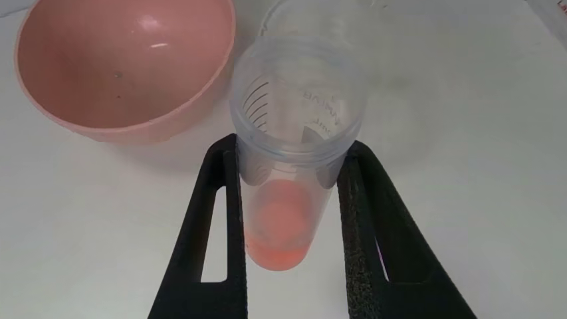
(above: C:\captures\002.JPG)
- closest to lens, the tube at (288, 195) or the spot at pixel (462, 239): the tube at (288, 195)
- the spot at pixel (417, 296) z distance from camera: 7.7 centimetres
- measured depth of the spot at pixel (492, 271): 29.4 centimetres
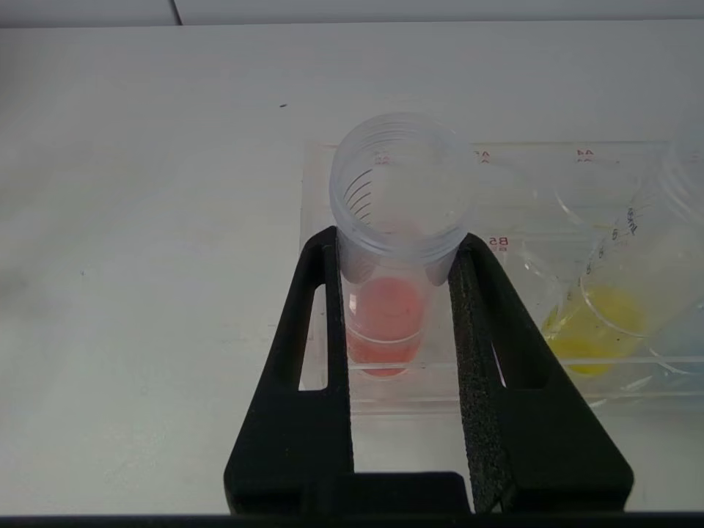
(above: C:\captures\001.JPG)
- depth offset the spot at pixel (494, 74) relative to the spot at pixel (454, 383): 9.9 centimetres
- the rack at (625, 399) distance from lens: 20.1 centimetres
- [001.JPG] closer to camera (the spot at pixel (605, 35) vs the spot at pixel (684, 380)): the spot at pixel (684, 380)
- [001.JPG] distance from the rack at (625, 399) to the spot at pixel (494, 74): 20.8 centimetres
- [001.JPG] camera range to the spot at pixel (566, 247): 23.7 centimetres
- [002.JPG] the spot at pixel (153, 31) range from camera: 35.0 centimetres
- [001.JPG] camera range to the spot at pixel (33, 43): 31.8 centimetres
